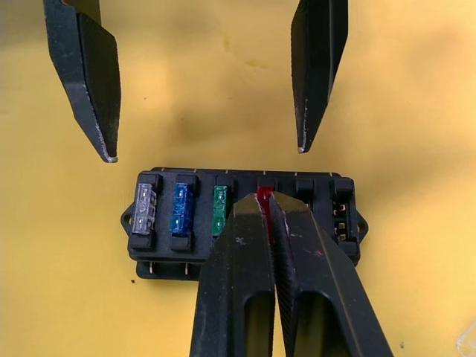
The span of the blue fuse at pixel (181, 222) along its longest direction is 0.8 inches.
